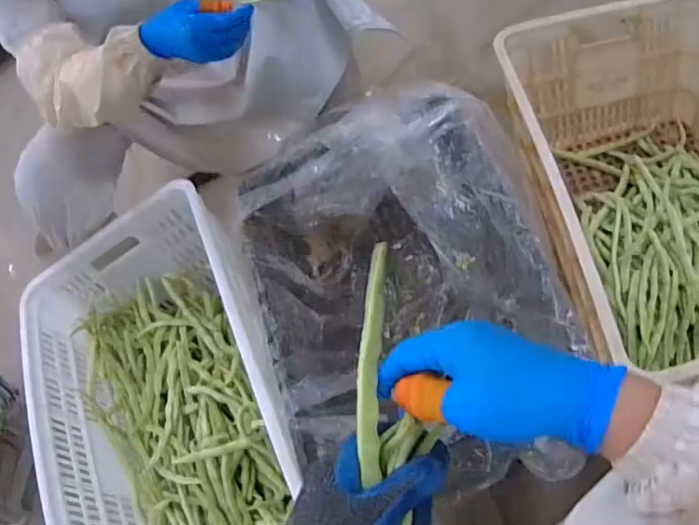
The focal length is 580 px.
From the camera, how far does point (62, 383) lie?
941 millimetres

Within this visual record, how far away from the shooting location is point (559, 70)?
37.45 inches

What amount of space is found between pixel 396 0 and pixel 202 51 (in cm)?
112.0

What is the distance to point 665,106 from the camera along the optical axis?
1033 mm

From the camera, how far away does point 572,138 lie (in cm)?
107.7

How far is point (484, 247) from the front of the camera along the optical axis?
812 mm

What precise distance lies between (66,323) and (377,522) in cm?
89.1

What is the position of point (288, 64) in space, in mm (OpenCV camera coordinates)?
(-106, -340, 949)

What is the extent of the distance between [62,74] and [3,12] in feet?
0.51

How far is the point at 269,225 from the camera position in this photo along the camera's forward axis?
0.86 meters

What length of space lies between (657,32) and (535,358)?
2.837 feet

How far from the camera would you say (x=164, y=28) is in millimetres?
657

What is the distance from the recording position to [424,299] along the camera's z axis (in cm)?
90.7

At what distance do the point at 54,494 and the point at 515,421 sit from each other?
75.2 centimetres

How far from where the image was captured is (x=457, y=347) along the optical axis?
0.33 meters

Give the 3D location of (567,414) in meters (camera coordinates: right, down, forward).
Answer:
(0.113, 0.079, 0.278)

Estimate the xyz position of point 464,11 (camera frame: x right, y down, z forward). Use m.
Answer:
(0.324, -0.725, 1.529)
